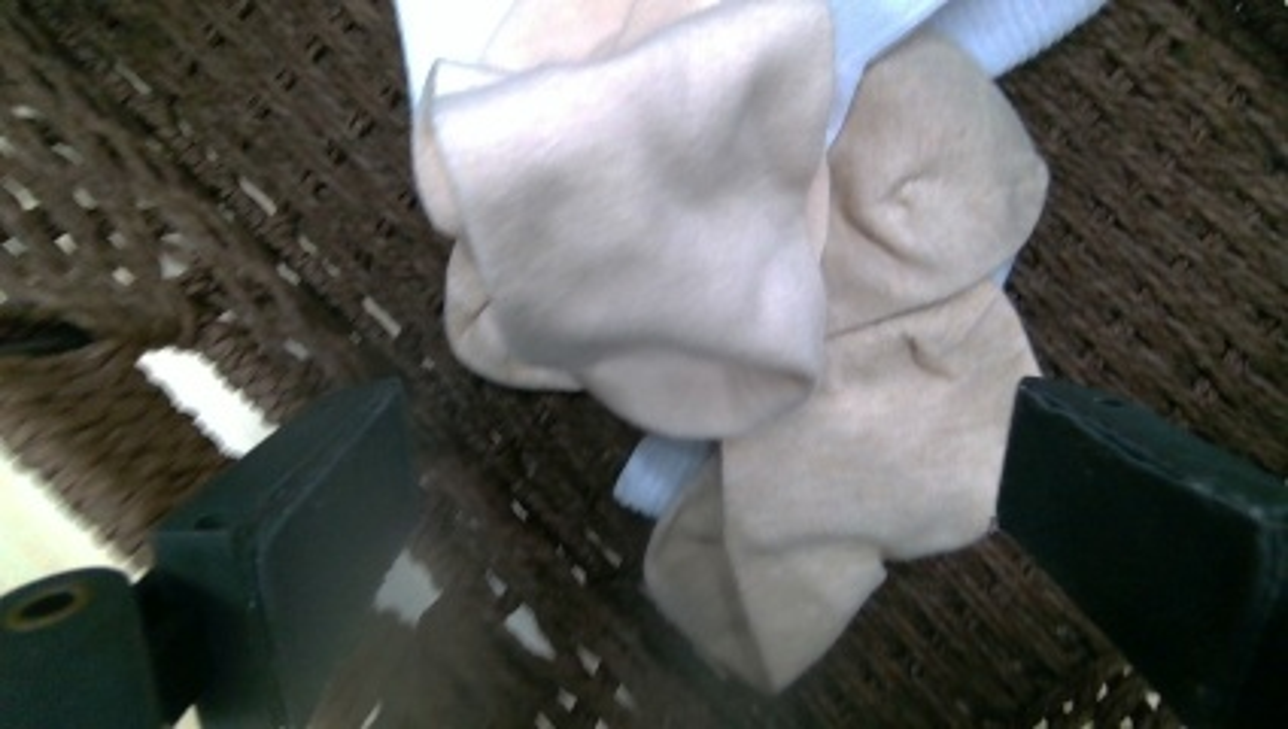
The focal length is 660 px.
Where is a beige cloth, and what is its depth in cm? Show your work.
Location: (855, 487)
Opposite edges: (751, 682), (1013, 113)
Apparent size = sqrt((1013 - 751)^2 + (682 - 113)^2) = 626 px
True size: about 15.7 cm
Distance = focal length * true size / apparent size = 660 * 15.7 / 626 = 16.6 cm
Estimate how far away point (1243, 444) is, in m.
0.188
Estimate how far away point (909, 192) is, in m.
0.157
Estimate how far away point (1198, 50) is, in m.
0.179
